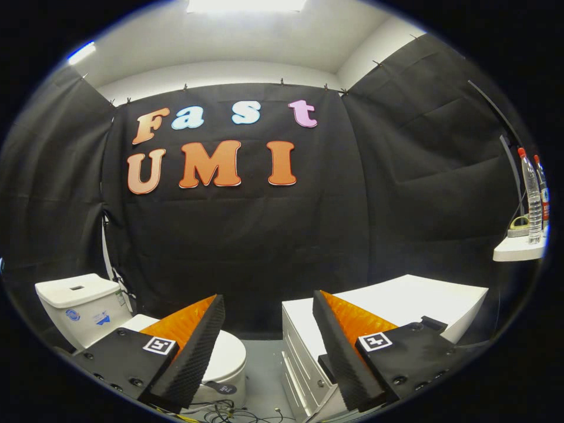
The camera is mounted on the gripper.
How much distance separates the camera from the spot at <197, 127>? Answer in a sentence.
Along the camera's viewing axis, the spot at <197, 127> is 107 cm out.

Given 26 cm, is the white drawer cabinet near <398, 305> nearer the camera than that? (Y/N)
N

Find the distance between the spot at <225, 131> and the camera. Answer in a sentence.
The photo places the spot at <225, 131> at a depth of 108 cm.

Along the viewing direction, how far away is the spot at <380, 204>? Answer in a sentence.
The spot at <380, 204> sits 104 cm from the camera.

Measure the spot at <380, 204> to the white drawer cabinet near <398, 305>, straight line. Answer in a sentence.
The Euclidean distance from the spot at <380, 204> to the white drawer cabinet near <398, 305> measures 79 cm.

Quick one: depth of the spot at <199, 103>? Answer in a sentence.
From where the picture was taken, the spot at <199, 103> is about 110 cm away.

